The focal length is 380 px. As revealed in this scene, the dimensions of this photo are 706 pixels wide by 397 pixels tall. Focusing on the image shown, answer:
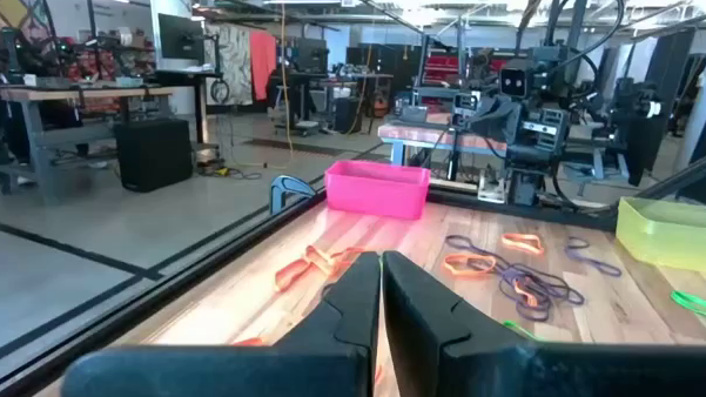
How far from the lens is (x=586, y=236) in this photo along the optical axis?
2.105ft

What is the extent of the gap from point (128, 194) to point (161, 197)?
30.8cm

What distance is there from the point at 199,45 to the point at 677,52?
4783 millimetres

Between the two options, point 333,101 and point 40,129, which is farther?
point 333,101

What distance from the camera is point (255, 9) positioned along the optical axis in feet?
16.671

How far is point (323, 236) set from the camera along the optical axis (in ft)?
1.902

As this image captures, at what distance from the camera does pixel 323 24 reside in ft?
16.788

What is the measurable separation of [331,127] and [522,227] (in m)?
5.089

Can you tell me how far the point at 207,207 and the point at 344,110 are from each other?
9.488ft

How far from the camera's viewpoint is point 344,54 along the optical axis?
17.207 ft

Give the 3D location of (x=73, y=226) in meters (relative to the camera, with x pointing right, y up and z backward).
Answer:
(-1.916, -0.189, -2.562)

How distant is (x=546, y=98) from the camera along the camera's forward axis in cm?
60.8

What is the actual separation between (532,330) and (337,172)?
17.77 inches

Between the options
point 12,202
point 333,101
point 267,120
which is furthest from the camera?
point 267,120

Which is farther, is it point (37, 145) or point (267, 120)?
point (267, 120)

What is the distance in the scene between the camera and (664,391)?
3.6cm

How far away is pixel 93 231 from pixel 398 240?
264.4cm

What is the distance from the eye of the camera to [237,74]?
4.925m

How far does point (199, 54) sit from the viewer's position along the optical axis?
4.084 metres

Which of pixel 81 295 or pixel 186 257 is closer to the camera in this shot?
pixel 81 295

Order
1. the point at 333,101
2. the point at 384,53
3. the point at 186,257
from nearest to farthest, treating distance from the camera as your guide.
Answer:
1. the point at 186,257
2. the point at 384,53
3. the point at 333,101

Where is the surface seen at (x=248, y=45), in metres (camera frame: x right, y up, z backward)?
(-1.382, 2.028, -5.030)

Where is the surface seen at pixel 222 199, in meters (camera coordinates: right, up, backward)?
(-1.127, -0.005, -3.278)
